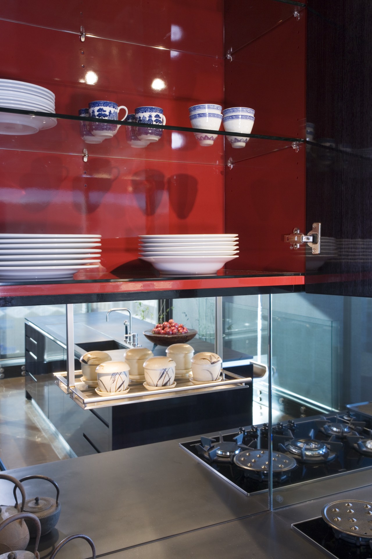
Prompt: Which is bigger, really: the pull-out metal tray or the white dinner plate @ (193, 254)?
Response: The pull-out metal tray

Prompt: Need depth of the pull-out metal tray from the camera.
Response: Approximately 6.5 feet

